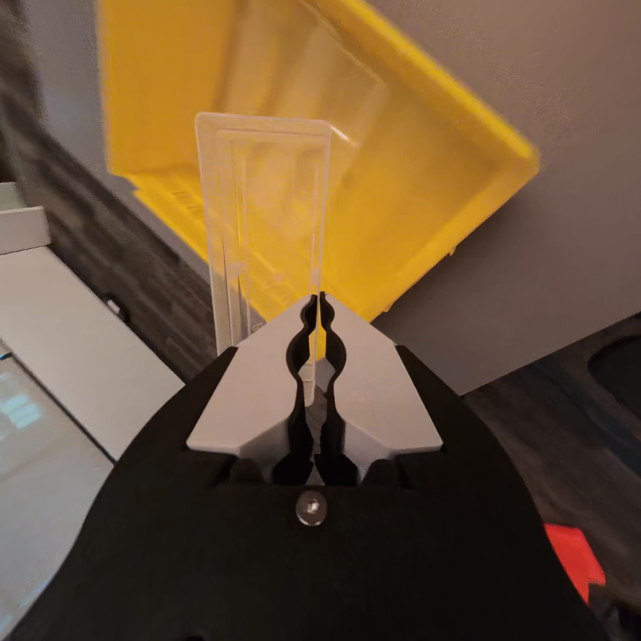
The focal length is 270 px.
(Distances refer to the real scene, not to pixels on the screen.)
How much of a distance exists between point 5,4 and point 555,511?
3.616 metres

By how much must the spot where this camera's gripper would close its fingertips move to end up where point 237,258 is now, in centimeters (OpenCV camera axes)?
(-4.6, -2.1, 0.0)

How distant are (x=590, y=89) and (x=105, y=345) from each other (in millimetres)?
3012

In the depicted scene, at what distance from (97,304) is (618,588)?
12.777 feet

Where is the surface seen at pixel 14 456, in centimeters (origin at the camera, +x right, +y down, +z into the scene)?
(-201.8, 89.9, 177.3)

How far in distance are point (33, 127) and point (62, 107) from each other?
227.7 centimetres

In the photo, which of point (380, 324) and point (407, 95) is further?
point (380, 324)

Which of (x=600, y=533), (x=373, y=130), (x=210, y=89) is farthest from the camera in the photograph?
(x=600, y=533)

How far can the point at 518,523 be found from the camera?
0.168 ft

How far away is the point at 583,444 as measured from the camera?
3.209 ft

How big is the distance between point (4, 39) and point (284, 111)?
255.9cm

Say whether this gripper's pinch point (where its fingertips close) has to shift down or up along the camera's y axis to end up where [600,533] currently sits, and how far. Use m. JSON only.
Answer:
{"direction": "down", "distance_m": 0.898}

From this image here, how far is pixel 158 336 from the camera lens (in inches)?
93.87

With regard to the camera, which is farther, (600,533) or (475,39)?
(600,533)

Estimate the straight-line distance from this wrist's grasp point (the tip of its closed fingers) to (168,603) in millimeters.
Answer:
128

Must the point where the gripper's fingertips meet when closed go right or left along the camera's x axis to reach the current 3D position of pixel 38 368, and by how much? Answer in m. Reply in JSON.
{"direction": "left", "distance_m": 2.149}

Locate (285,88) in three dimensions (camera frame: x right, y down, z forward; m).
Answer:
(-0.032, -0.215, 0.250)

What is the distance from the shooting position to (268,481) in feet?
0.249

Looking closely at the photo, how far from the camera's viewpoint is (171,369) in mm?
2551

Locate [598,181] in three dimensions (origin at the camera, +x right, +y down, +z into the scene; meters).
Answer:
(0.188, -0.095, 0.183)

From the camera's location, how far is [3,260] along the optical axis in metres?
2.359

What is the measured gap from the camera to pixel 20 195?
244.9cm

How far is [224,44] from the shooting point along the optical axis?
9.87 inches

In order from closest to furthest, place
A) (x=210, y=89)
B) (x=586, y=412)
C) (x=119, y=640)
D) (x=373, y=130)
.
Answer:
(x=119, y=640)
(x=373, y=130)
(x=210, y=89)
(x=586, y=412)

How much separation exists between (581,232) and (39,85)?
0.734 meters

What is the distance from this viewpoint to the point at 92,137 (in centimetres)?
41.7

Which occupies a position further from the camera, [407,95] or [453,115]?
[407,95]
